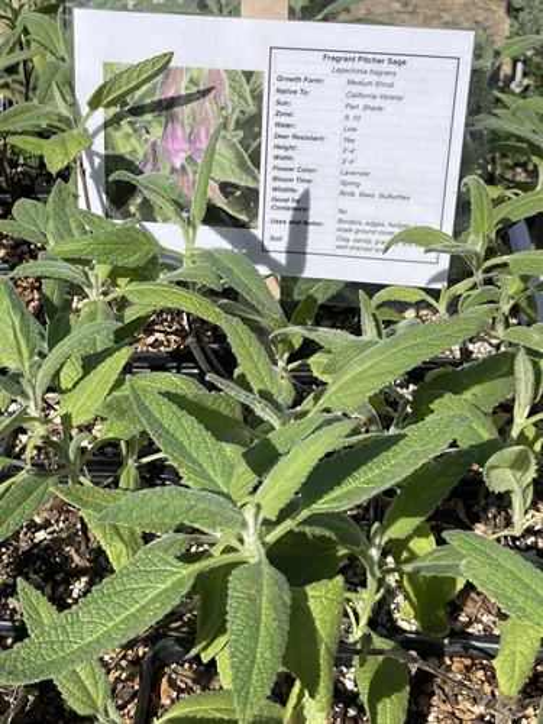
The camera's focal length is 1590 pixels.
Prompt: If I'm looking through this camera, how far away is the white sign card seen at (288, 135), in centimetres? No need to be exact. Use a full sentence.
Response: The camera is separated from the white sign card seen at (288, 135) by 85 centimetres.

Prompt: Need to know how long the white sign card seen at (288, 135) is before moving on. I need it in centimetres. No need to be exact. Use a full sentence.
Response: The real-world length of the white sign card seen at (288, 135) comes to approximately 21 centimetres.

